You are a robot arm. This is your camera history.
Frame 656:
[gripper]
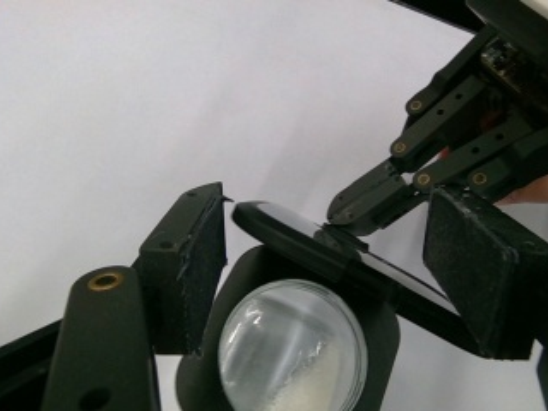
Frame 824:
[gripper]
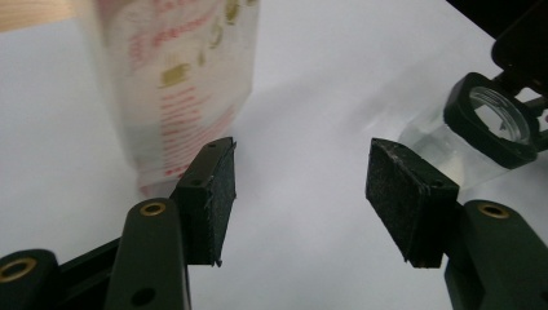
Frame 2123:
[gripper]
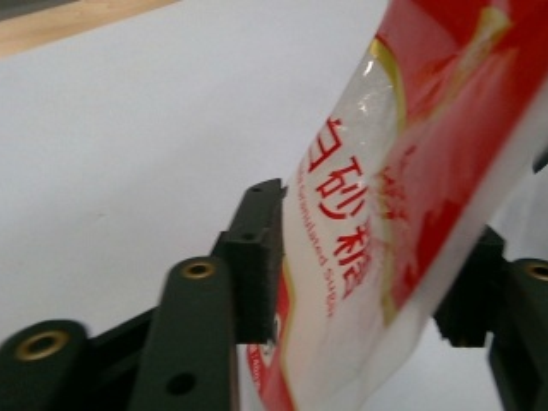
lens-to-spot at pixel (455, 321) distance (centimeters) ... 7.9
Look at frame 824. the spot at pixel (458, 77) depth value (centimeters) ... 38.9
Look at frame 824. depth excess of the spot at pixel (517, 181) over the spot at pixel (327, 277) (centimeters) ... 11.5
